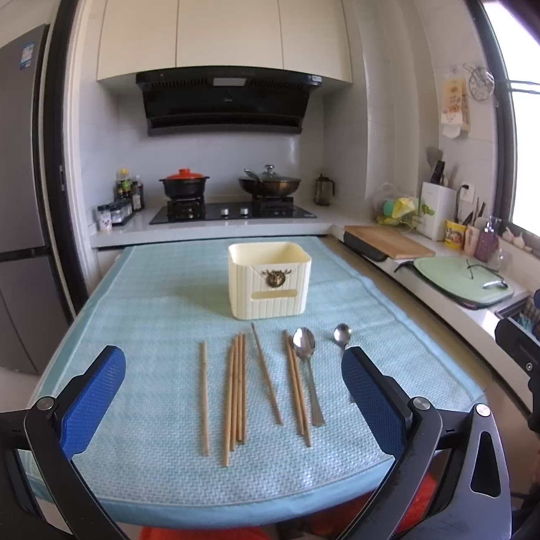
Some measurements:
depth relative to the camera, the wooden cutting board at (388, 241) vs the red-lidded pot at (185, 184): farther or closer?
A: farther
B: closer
B
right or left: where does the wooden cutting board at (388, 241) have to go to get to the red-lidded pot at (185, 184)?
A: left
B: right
A
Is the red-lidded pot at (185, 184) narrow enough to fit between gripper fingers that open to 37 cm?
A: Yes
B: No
A
